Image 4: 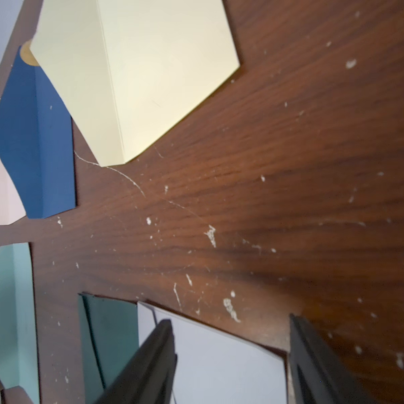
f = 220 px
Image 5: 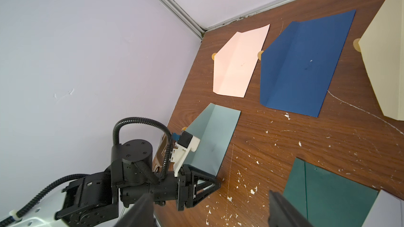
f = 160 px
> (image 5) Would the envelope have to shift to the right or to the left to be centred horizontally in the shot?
left
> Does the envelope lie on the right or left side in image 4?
left
